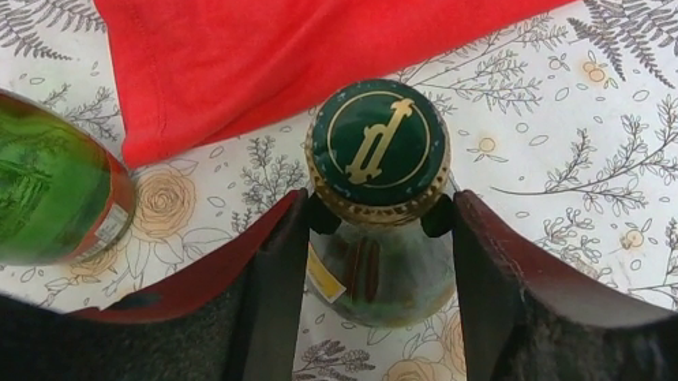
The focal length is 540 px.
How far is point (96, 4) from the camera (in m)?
0.301
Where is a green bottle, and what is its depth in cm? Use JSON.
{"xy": [34, 193], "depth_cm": 20.1}
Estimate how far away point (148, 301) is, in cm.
7.9
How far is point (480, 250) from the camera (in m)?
0.109
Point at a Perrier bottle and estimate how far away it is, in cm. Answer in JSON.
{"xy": [381, 265], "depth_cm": 15.5}
